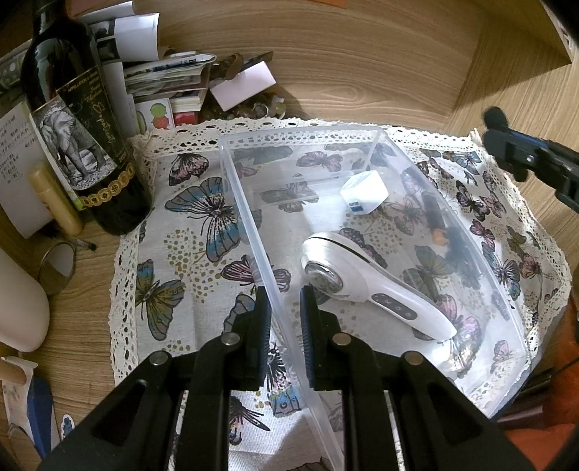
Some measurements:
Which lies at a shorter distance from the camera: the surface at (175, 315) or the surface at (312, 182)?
surface at (175, 315)
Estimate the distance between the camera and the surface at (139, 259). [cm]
18.2
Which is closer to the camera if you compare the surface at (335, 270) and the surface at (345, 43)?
surface at (335, 270)
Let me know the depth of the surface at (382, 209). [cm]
24.7
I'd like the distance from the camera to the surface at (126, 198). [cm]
17.9
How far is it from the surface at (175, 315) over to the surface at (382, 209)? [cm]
22.9
